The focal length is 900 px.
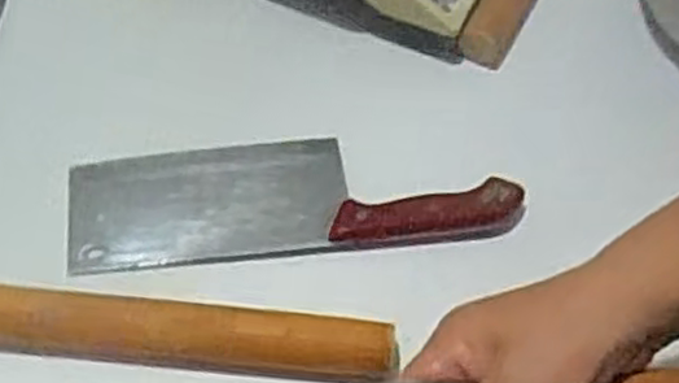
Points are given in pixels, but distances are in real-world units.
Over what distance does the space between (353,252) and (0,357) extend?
21.8 cm

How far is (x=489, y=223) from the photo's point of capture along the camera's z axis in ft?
1.863

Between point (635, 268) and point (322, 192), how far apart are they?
9.10 inches

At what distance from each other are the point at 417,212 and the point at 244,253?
0.111 m

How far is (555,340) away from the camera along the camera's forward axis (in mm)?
391

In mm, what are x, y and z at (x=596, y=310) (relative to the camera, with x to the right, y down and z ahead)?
(110, 51, 394)

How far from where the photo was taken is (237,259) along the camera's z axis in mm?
553

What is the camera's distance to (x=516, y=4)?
67.7 centimetres

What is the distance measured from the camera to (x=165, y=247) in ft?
1.813

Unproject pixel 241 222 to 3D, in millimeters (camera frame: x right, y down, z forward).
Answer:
(-61, 20, 560)

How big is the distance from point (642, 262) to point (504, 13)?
31.0 centimetres

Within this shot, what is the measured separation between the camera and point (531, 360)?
15.33 inches

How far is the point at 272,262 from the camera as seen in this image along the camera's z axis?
0.558 m

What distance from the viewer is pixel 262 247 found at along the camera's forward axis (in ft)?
1.821

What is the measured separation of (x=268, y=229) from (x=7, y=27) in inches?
10.70

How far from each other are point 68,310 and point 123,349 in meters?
0.040

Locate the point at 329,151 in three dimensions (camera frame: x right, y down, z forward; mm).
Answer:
(-7, -27, 604)

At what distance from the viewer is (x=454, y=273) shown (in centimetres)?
59.3
